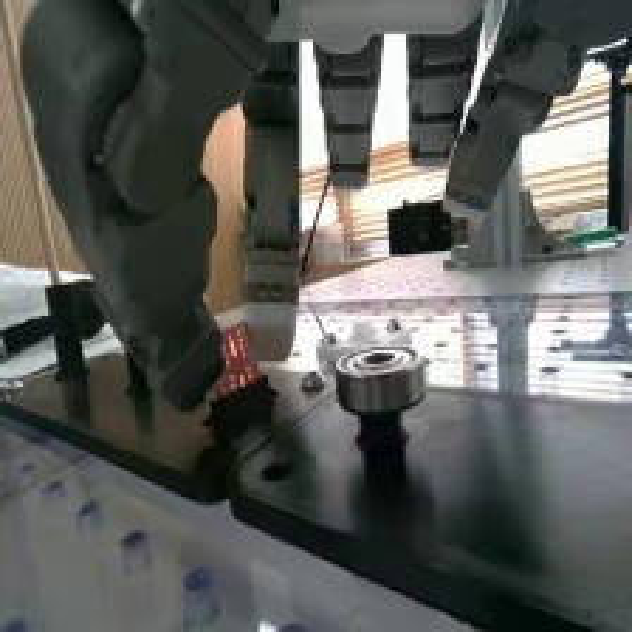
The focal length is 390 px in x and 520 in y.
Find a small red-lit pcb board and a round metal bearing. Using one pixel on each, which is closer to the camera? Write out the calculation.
Small red-lit pcb board: pixel (241, 359), depth ≈ 14.4 cm
Round metal bearing: pixel (379, 379), depth ≈ 9.5 cm
Compare the depths: 9.5 < 14.4
Closer to the camera: round metal bearing
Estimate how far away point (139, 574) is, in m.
0.08
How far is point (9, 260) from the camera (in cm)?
204.2
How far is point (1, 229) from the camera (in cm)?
201.5
